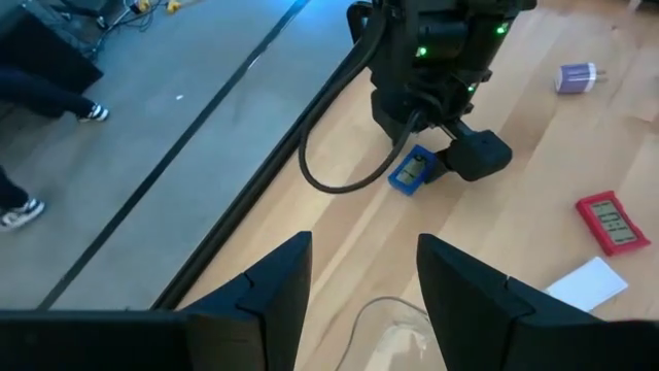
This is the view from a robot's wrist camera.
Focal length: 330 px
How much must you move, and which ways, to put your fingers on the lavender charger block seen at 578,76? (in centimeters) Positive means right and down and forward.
(29.3, -4.7, 33.6)
